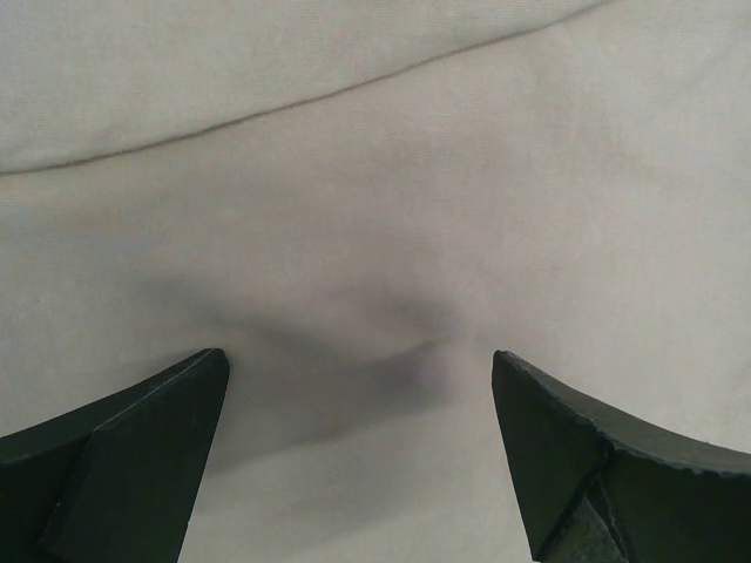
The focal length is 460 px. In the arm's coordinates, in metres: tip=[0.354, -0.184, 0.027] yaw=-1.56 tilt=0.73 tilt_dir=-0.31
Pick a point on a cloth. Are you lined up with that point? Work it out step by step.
Cloth: at (530, 194)
Going straight down, the gripper lands at: (347, 347)
Error right in the image ≈ 0.072 m
Error up in the image ≈ 0.055 m
Image right, in the arm's axes = (cos(yaw), sin(yaw)) = (cos(-1.56), sin(-1.56)) = (0.011, -1.000)
Image up, in the arm's axes = (-sin(yaw), cos(yaw)) = (1.000, 0.011)
Move = error right * image right + error up * image up = 0.072 * (0.011, -1.000) + 0.055 * (1.000, 0.011) = (0.056, -0.071) m
New position = tip + move = (0.354, -0.184) + (0.056, -0.071) = (0.410, -0.255) m
Length of the move = sqrt(0.056^2 + (-0.071)^2) = 0.090 m
Lined up (within 0.02 m)? 0.090 >= 0.02, so no
